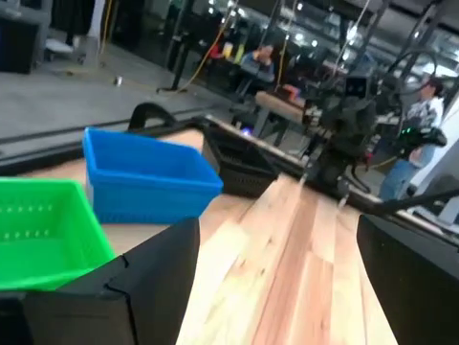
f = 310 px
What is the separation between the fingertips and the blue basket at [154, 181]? 0.258 m
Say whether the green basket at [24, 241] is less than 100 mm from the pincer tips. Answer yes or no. no
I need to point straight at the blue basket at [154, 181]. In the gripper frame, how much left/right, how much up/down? 0.116 m left / 0.067 m down
